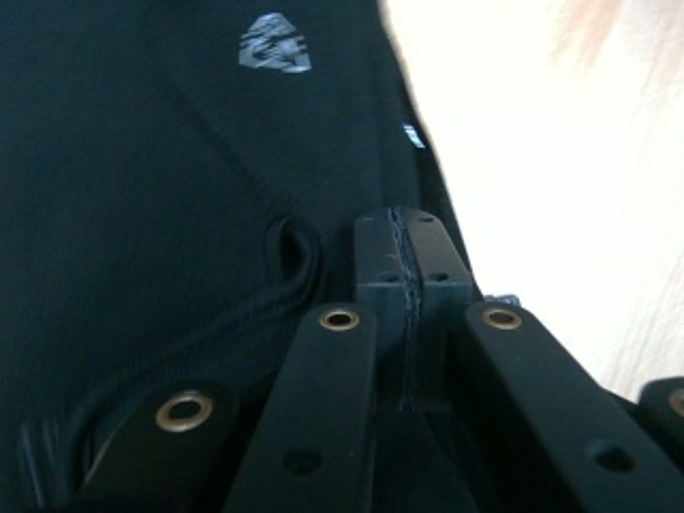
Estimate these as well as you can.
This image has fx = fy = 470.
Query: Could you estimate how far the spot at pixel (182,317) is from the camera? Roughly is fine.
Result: Maybe 0.10 m.
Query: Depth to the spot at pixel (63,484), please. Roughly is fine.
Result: About 0.09 m.
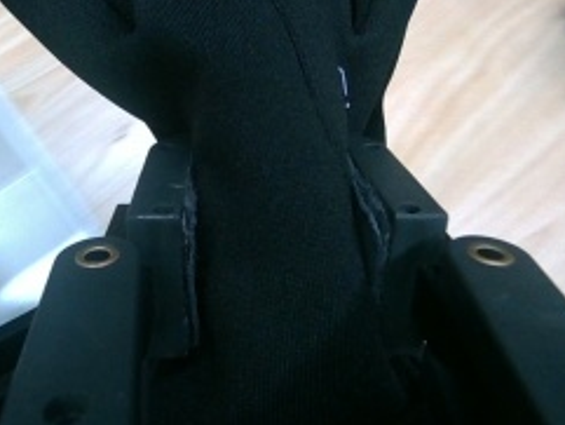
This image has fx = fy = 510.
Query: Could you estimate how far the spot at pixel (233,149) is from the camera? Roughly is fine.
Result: Maybe 0.09 m.
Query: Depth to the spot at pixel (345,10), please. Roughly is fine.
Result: About 0.10 m.
